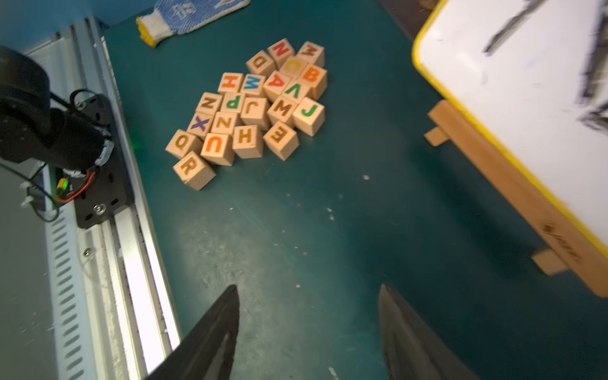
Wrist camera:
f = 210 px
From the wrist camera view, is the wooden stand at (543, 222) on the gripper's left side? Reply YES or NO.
NO

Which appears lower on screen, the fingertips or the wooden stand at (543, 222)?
the fingertips

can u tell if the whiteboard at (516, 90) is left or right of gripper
right

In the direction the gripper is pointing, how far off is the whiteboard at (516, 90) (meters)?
0.15 m

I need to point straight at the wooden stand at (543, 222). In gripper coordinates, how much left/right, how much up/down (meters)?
right by 0.21 m, down by 0.03 m

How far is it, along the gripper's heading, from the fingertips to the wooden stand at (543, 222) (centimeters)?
9 cm

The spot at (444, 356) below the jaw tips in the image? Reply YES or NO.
YES

